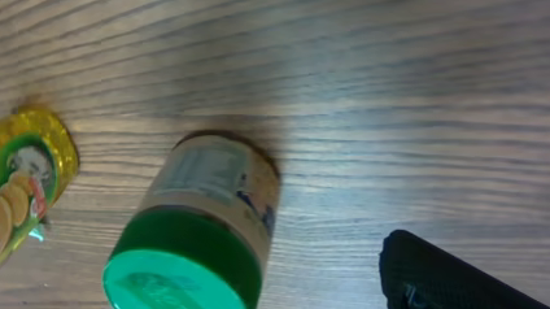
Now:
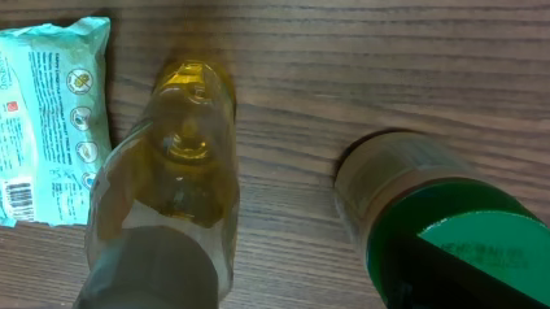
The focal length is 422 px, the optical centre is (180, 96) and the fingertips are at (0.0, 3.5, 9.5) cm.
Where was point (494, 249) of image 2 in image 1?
[168, 278]
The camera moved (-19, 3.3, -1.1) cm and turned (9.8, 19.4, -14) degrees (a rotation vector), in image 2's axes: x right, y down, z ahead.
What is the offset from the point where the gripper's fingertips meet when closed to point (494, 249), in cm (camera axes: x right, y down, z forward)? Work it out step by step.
Match in image 1: (168, 278)
Lens distortion: small
With the camera's turn undone = (168, 278) rotated by (-9.8, -19.4, 14) degrees = (-55, 365)
Parallax in x = -55 - 494 = -549 px
Pixels from centre = -55 - 180 = -235 px
Depth = (focal length · move right - pixels from centre · move ahead) / parallax = (422 · (-19) - (-235) · (-1.1)) / (-549) = (-8018 - 258.5) / (-549) = -8276.5 / (-549) = 15.1 cm
Right of the camera ≈ 11.4 cm
Down from the camera ≈ 5.6 cm
Offset = (right, down, depth) - fingertips = (11.4, 5.6, 15.1) - (0.0, 3.5, 9.5) = (11.4, 2.1, 5.6) cm
Between the fingers? no
